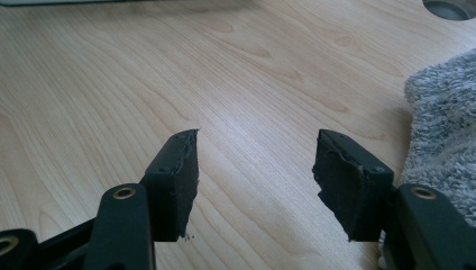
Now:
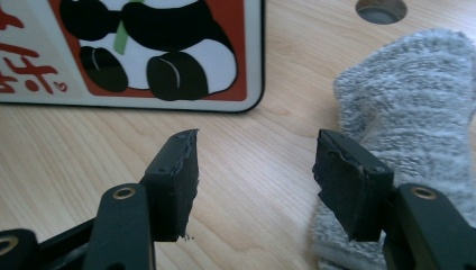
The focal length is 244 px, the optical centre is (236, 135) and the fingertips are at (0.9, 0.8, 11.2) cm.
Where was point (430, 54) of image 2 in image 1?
out of view
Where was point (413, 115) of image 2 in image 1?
out of view
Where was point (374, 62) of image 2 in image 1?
[469, 62]
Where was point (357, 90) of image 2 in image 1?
[445, 92]
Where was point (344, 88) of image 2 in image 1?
[425, 88]
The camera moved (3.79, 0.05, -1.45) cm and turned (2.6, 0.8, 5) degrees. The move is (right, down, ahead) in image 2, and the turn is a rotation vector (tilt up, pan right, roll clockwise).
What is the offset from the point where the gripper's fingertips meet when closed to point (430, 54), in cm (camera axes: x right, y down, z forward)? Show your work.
In image 1: out of view, so can't triangulate
Depth by eye ≈ 13.2 cm
Right of the camera = (x - centre x) · depth / focal length = (430 - 236) · 13.2 / 244 = 10.5 cm
Down from the camera = (y - centre y) · depth / focal length = (54 - 135) · 13.2 / 244 = -4.4 cm
From the fingertips = (right, down, depth) - fingertips = (10.5, -4.4, 13.2) - (0.9, 0.8, 11.2) = (9.6, -5.2, 2.0) cm
If I closed now, would that point be between the fingertips? no
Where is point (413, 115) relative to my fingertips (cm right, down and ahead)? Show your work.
In image 1: out of view, so can't triangulate
Depth by eye ≈ 12.3 cm
Right of the camera = (x - centre x) · depth / focal length = (413 - 236) · 12.3 / 244 = 8.9 cm
Down from the camera = (y - centre y) · depth / focal length = (115 - 135) · 12.3 / 244 = -1.0 cm
From the fingertips = (right, down, depth) - fingertips = (8.9, -1.0, 12.3) - (0.9, 0.8, 11.2) = (8.0, -1.8, 1.1) cm
If I closed now, would that point be between the fingertips? no
